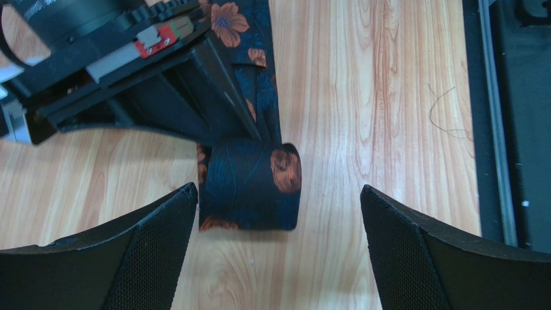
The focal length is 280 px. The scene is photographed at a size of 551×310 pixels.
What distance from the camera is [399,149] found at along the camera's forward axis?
0.20 metres

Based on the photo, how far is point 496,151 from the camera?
0.19 m

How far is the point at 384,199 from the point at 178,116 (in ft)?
0.41

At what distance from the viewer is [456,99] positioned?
20.1cm

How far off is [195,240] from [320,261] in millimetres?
84

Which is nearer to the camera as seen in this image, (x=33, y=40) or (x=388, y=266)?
(x=388, y=266)

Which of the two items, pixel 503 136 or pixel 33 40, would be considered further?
pixel 33 40

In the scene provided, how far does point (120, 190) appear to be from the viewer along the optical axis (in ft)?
0.66

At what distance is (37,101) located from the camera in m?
0.14

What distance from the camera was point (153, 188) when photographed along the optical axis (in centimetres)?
20.1

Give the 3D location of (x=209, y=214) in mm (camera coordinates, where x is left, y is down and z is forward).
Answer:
(37, 30, 147)

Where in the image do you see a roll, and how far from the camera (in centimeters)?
[249,187], 14.4 centimeters

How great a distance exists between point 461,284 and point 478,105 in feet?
0.58

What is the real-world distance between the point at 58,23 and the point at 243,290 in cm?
17.5

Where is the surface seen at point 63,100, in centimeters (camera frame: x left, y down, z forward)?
(11.5, -3.1, 14.7)

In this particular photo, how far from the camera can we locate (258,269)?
18.2cm

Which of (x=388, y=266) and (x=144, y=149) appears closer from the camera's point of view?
(x=388, y=266)

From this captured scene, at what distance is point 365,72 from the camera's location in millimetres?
212
